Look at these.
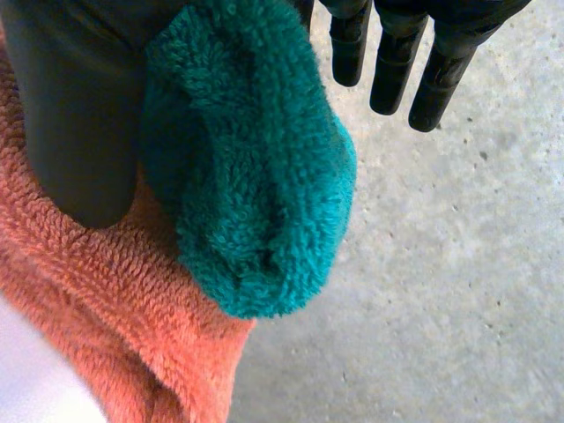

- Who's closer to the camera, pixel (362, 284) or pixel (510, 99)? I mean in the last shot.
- Pixel (510, 99)
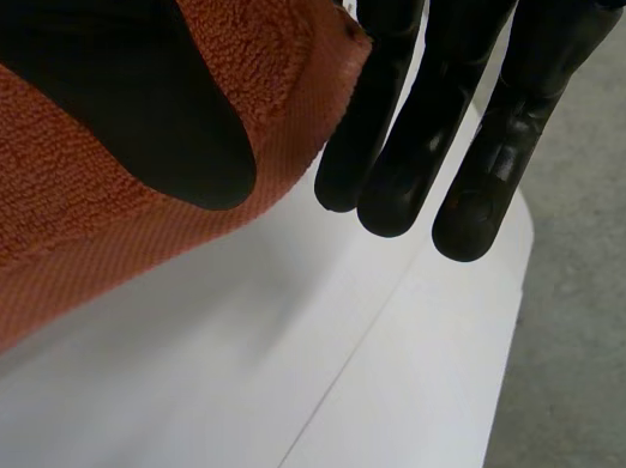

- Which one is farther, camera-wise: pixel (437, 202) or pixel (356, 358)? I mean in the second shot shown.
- Pixel (437, 202)
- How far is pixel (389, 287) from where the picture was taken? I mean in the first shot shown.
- About 557 mm
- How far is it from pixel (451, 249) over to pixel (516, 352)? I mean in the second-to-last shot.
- About 197 mm
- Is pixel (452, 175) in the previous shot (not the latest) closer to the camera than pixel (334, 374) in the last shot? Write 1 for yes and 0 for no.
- 0
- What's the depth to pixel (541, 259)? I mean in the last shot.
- About 618 mm
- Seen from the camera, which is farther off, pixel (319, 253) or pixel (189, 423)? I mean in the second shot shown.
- Pixel (319, 253)
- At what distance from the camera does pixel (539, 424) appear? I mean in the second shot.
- About 742 mm
